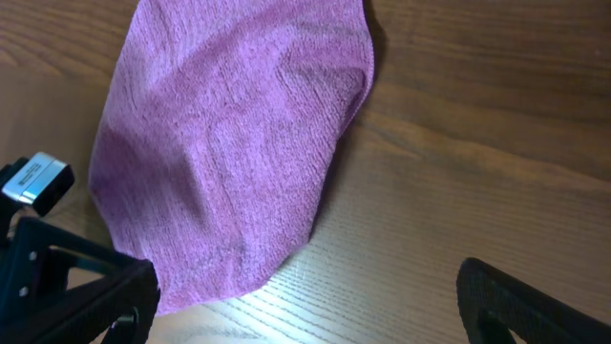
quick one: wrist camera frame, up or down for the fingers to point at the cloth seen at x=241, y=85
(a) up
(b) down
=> (a) up
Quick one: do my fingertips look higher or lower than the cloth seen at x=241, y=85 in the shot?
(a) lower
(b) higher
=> (a) lower
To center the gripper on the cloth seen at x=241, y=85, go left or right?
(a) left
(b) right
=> (a) left
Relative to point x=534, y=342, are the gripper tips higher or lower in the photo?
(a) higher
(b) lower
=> (a) higher
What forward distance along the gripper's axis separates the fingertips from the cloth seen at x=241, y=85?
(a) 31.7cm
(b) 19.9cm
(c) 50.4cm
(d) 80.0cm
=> (b) 19.9cm
